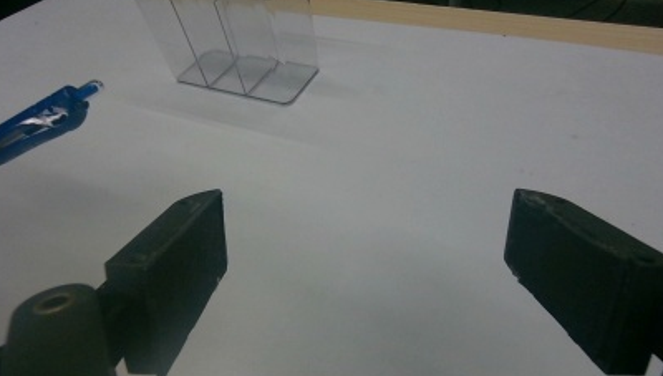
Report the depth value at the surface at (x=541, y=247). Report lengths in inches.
The surface at (x=541, y=247) sits 3.3 in from the camera.
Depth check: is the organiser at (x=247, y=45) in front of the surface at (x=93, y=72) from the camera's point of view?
yep
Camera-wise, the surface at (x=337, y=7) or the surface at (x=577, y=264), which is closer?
Of the surface at (x=337, y=7) and the surface at (x=577, y=264), the shallower in depth is the surface at (x=577, y=264).
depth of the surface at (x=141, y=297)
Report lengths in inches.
The z-distance from the camera to the surface at (x=141, y=297) is 2.5 in.
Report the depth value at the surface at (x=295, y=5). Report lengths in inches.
In this image, the depth of the surface at (x=295, y=5) is roughly 10.2 in.
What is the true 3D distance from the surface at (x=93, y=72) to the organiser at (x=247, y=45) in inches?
As the crow flies, the surface at (x=93, y=72) to the organiser at (x=247, y=45) is 8.2 in.
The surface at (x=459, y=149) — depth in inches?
Seen from the camera, the surface at (x=459, y=149) lies at a depth of 9.7 in.
